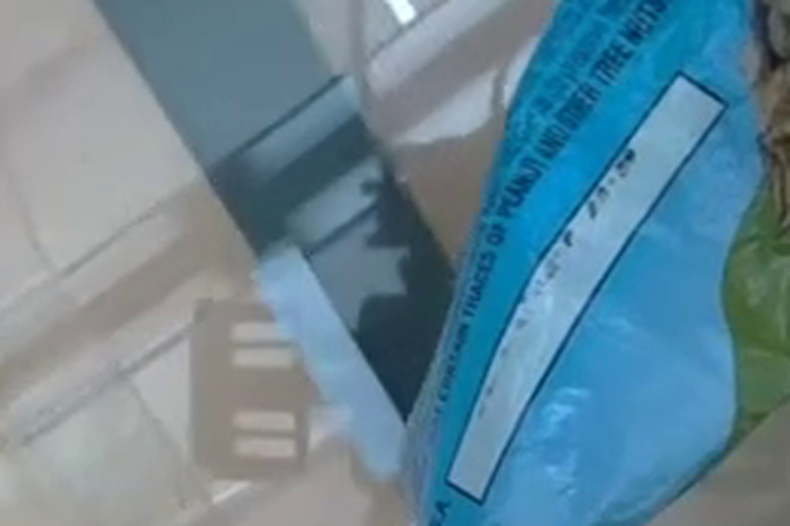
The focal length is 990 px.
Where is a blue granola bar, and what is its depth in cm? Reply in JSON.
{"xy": [666, 238], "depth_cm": 7.7}
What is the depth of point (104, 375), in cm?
16.7
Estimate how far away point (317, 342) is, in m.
0.162
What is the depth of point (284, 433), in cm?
16.6
